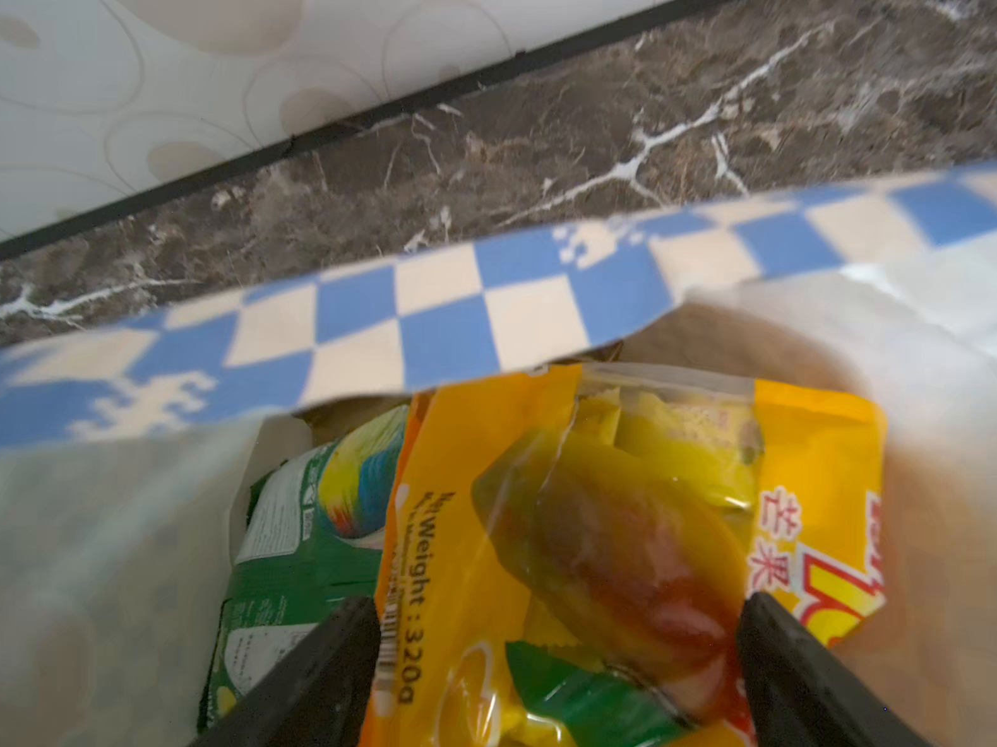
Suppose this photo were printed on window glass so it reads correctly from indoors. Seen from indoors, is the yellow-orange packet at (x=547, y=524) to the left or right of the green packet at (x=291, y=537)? right
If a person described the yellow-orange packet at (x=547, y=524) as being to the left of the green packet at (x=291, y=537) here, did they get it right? no
